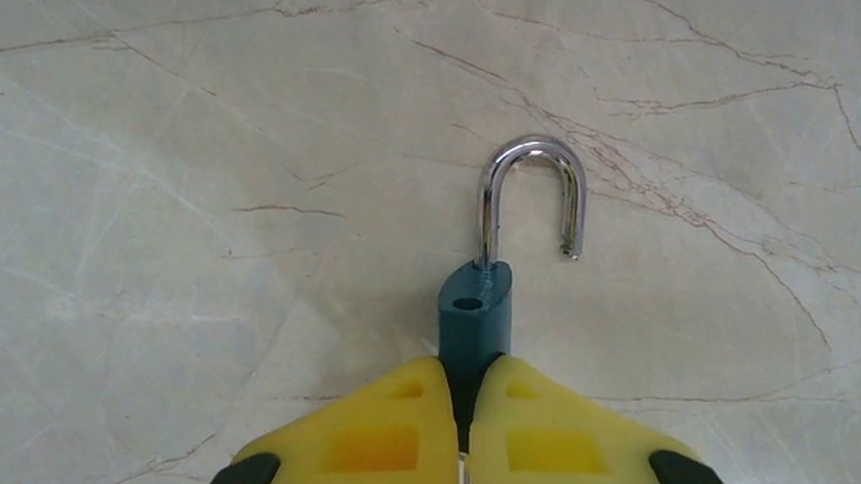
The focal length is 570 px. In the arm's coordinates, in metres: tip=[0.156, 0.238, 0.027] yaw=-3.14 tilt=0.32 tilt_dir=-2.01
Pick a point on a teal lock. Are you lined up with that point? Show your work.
Teal lock: at (475, 300)
Going straight down, the gripper lands at: (448, 344)
Offset right in the picture: about 0.003 m
Offset up in the picture: about 0.014 m
Picture right, in the arm's axes = (cos(yaw), sin(yaw)) = (cos(-3.14), sin(-3.14)) = (-1.000, -0.002)
Picture up, in the arm's axes = (-sin(yaw), cos(yaw)) = (0.002, -1.000)
Move = offset right * picture right + offset up * picture up = 0.003 * (-1.000, -0.002) + 0.014 * (0.002, -1.000) = (-0.003, -0.014) m
Target = tip + move = (0.156, 0.238) + (-0.003, -0.014) = (0.153, 0.224) m
Distance to move = sqrt((-0.003)^2 + (-0.014)^2) = 0.014 m
Lined up (within 0.02 m)? 0.014 < 0.02, so yes
